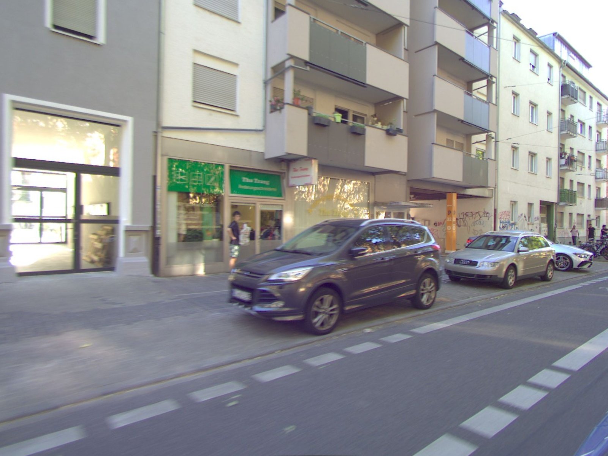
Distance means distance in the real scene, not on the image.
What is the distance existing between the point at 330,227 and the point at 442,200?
20.4 meters

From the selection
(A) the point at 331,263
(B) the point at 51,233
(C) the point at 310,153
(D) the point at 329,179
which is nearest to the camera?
(A) the point at 331,263

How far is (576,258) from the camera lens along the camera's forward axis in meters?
13.5

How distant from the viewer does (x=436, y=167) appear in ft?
51.8

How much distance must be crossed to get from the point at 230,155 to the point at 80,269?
194 inches

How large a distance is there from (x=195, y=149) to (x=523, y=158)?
22187 mm

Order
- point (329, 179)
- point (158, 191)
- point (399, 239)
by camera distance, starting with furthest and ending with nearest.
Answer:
point (329, 179) → point (158, 191) → point (399, 239)

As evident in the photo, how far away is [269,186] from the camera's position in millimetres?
12490

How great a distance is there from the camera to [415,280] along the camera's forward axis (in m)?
6.97

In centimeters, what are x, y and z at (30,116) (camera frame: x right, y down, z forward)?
(-705, -279, 998)

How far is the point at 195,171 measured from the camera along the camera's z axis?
10.9 metres

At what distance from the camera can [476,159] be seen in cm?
1793

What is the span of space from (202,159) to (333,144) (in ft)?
13.4

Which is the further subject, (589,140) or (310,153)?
(589,140)

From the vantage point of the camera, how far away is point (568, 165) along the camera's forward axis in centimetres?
2862

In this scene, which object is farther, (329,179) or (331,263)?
(329,179)

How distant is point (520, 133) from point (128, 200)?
78.9 feet

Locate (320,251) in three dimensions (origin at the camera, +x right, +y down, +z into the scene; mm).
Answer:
(262, 360, 5898)

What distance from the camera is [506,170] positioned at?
899 inches

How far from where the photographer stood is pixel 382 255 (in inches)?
248

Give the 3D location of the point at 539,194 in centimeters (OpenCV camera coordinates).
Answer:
(1664, -227, 2608)

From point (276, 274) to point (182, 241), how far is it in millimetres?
6546

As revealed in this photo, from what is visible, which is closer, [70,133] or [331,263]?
[331,263]
